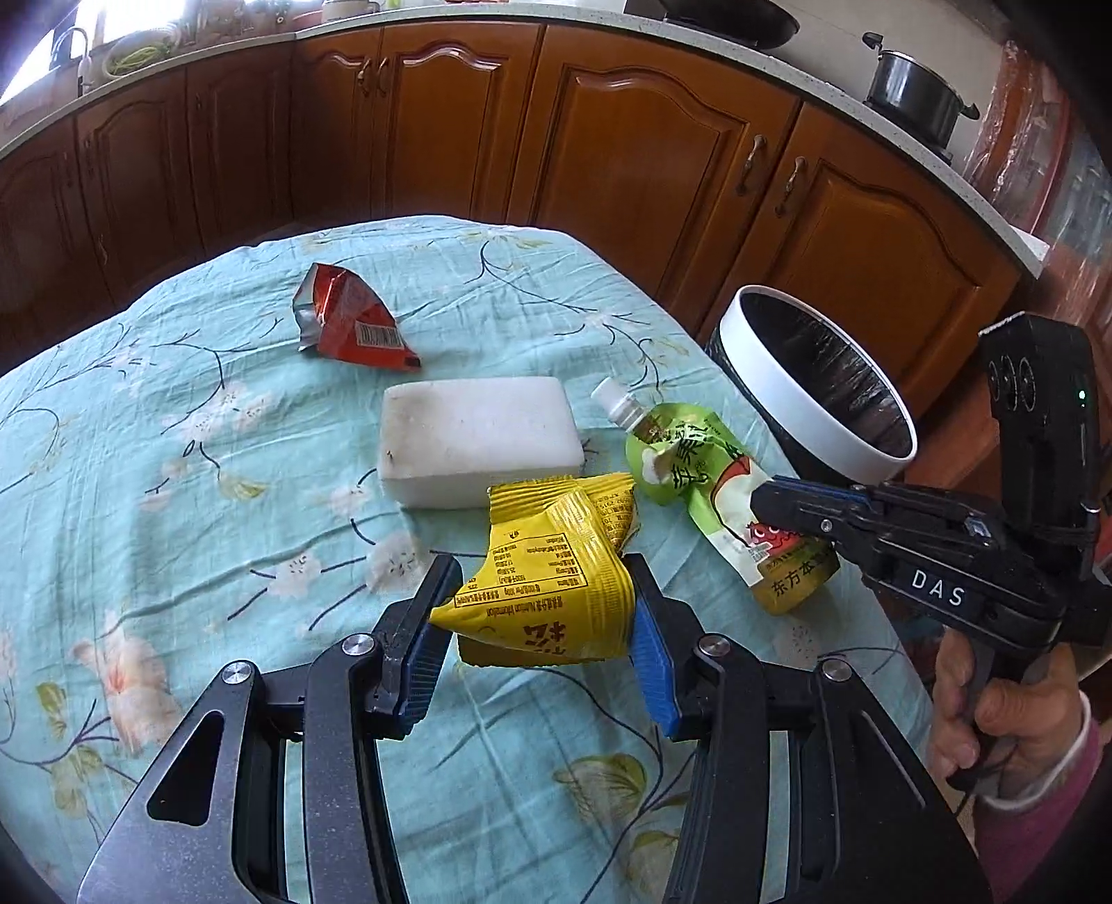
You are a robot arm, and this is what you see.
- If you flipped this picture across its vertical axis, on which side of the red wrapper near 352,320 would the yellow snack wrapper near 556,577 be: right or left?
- left
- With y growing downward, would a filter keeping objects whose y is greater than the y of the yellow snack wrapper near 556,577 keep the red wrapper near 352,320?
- no
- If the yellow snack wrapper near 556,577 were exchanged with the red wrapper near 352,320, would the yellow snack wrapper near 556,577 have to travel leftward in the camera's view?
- yes
